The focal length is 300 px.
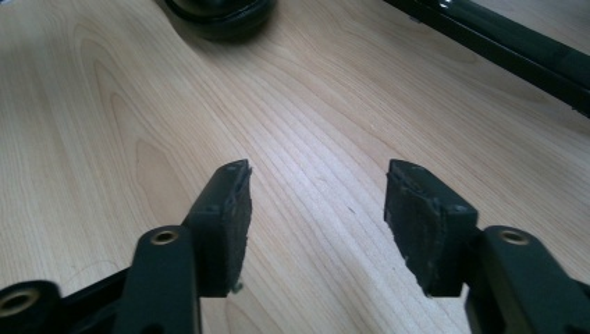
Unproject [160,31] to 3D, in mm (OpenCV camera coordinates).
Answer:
(-119, -122, 270)

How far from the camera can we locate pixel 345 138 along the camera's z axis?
0.191m

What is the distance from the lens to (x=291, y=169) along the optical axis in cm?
18.4

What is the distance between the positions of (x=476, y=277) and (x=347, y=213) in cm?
9.8

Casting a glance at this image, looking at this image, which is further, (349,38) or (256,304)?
(349,38)

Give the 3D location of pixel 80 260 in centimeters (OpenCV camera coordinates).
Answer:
(-12.3, 5.4, 17.2)

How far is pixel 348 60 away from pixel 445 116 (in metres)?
0.080

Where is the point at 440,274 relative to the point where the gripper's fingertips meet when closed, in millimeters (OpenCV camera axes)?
(28, 19, -37)

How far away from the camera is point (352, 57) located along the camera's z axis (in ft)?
0.736

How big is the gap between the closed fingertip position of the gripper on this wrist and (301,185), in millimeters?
66

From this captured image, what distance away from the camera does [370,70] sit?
21.6 centimetres

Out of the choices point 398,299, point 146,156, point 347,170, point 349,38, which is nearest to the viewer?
point 398,299

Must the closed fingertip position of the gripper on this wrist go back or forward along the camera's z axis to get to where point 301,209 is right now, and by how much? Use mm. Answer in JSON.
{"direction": "forward", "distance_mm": 59}

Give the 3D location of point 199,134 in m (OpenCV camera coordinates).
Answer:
(-0.064, -0.023, 0.206)

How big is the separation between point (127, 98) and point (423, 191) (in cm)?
23.1

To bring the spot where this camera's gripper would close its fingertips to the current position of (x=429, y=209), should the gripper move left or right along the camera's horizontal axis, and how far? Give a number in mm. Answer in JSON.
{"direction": "right", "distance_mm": 25}

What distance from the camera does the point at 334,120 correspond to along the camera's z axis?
7.81 inches

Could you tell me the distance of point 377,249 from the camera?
0.155m

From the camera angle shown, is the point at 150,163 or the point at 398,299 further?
the point at 150,163

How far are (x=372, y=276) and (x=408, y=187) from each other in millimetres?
80

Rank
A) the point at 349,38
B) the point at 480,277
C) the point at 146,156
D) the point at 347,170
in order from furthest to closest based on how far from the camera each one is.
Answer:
the point at 349,38, the point at 146,156, the point at 347,170, the point at 480,277

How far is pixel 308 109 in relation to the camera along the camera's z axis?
0.674ft

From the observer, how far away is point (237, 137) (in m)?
0.201

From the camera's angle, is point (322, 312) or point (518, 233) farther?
point (322, 312)

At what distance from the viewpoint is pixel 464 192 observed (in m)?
0.164

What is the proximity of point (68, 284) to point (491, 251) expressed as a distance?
0.201 metres

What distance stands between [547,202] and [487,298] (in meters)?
0.129
